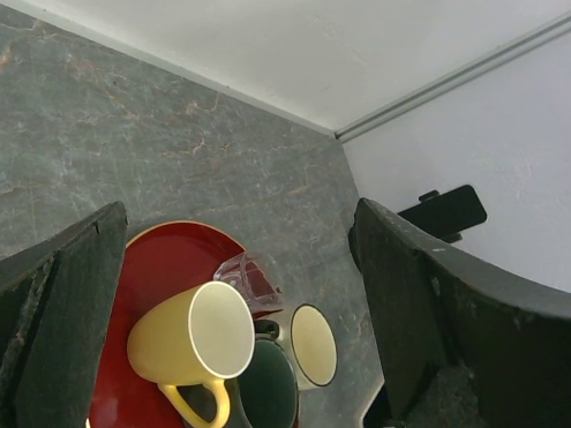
The axial distance from the jaws to the cream mug at (194,340) is 3.4 centimeters.
The off-center distance of the cream mug at (194,340) from the gripper centerline is 4.0 centimeters left.
